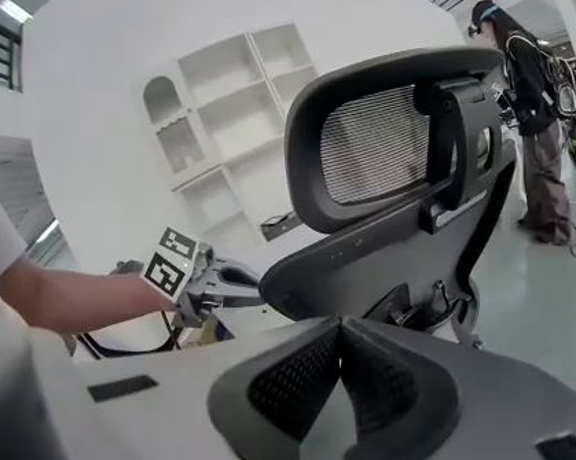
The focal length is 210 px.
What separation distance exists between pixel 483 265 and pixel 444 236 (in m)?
1.196

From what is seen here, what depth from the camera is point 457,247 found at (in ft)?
1.227

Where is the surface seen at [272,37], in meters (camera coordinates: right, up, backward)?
(-0.157, 1.116, -0.968)

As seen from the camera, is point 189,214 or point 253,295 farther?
point 189,214

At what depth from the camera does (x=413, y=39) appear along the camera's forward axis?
1.108 meters

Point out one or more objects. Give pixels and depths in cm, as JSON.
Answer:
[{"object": "chair", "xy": [382, 148], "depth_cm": 18.4}]

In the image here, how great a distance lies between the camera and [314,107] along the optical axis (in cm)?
15.1

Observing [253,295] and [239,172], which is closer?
[253,295]

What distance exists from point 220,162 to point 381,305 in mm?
968

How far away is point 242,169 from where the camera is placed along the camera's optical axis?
122.0 cm

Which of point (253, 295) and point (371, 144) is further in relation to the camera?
point (253, 295)

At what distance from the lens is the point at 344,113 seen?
6.43 inches

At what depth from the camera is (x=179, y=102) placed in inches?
38.95

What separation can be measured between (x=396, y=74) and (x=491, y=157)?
122 mm

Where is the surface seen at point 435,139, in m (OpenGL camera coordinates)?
(0.145, 0.094, -0.163)

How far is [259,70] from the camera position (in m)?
0.948

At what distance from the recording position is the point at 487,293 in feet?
2.745

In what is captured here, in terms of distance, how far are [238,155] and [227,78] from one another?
1.718ft
